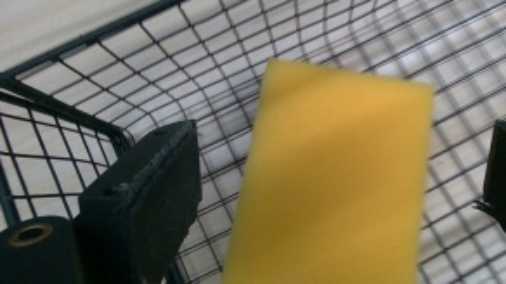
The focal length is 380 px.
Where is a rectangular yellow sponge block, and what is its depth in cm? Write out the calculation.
Location: (321, 262)
Edge pixels: (240, 191), (420, 207)
Apparent span = sqrt((420 - 240)^2 + (207 - 191)^2) = 181 px
Actual span ≈ 6.8 cm
Depth = focal length * actual span / apparent span = 380 * 6.8 / 181 = 14.3 cm
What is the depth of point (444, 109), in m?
0.182
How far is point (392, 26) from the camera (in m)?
0.193
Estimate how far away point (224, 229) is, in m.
0.172
